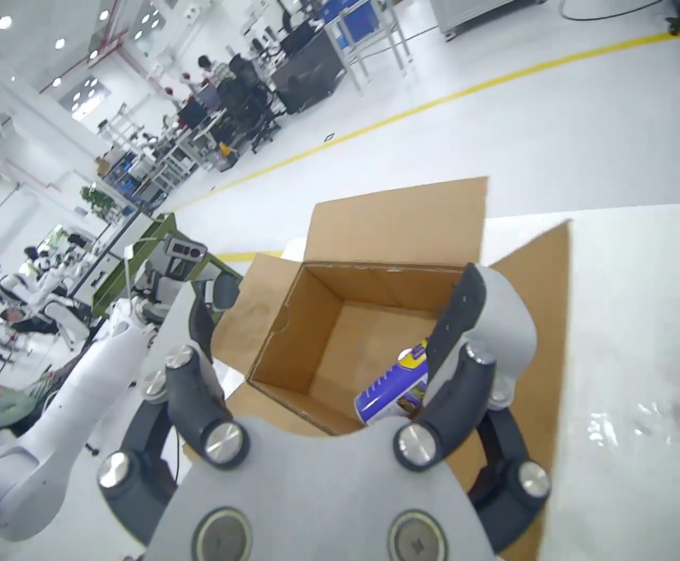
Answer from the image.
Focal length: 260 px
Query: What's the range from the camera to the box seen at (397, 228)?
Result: 0.38m
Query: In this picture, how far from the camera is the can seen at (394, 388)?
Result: 0.36m
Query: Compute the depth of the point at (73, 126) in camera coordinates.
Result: 4.54m
